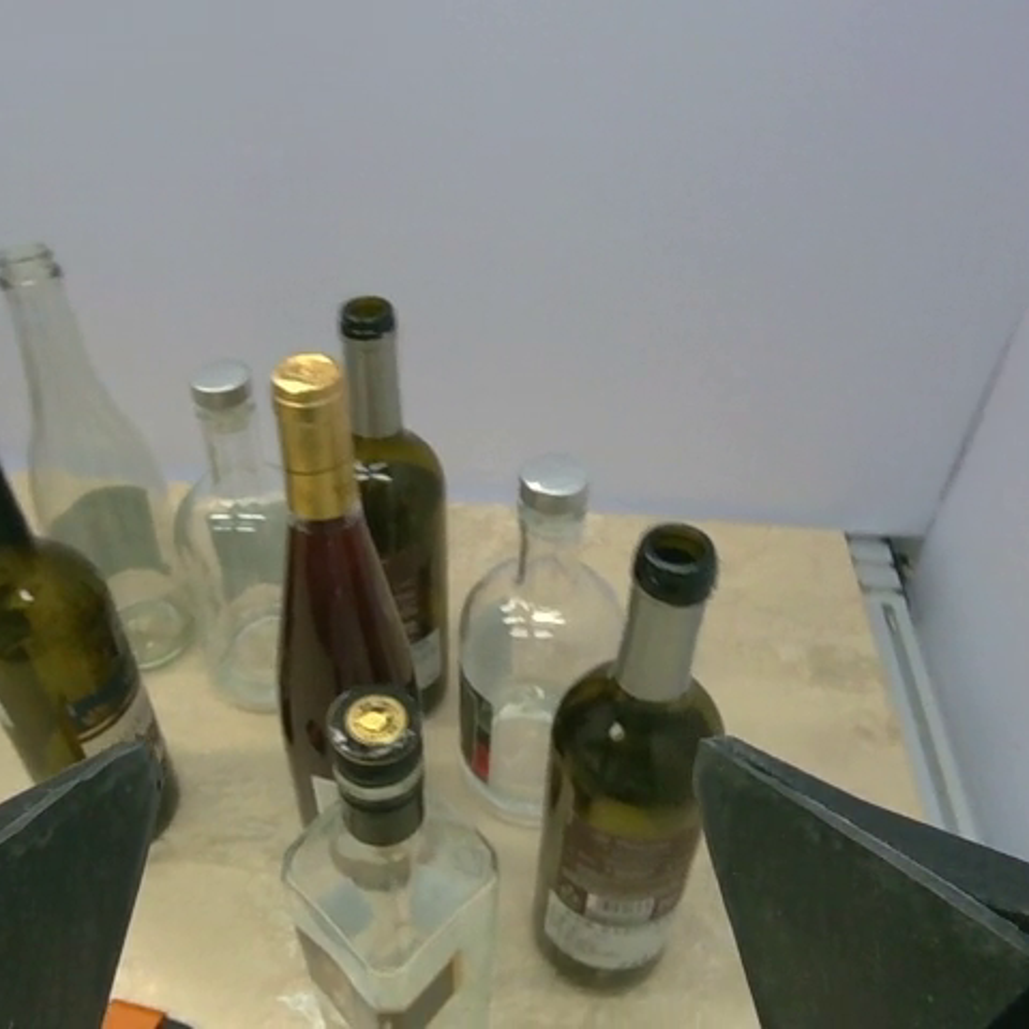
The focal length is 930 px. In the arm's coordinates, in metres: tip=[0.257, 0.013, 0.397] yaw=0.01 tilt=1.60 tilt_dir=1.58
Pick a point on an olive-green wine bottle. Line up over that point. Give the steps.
Olive-green wine bottle: at (395, 459)
Spot straight below the gripper: below the image
Gap right in the image ≈ -0.026 m
Gap up in the image ≈ 0.315 m
Image right, in the arm's axes = (cos(yaw), sin(yaw)) = (cos(0.01), sin(0.01)) = (1.000, 0.010)
Image up, in the arm's axes = (-sin(yaw), cos(yaw)) = (-0.010, 1.000)
Move = gap right × image right + gap up × image up = -0.026 × (1.000, 0.010) + 0.315 × (-0.010, 1.000) = (-0.029, 0.315) m
Target = tip + move = (0.257, 0.013) + (-0.029, 0.315) = (0.228, 0.328) m
Distance to move = √((-0.029)² + 0.315²) = 0.316 m
Lined up before moving (within 0.02 m)? 0.316 ≥ 0.02, so no
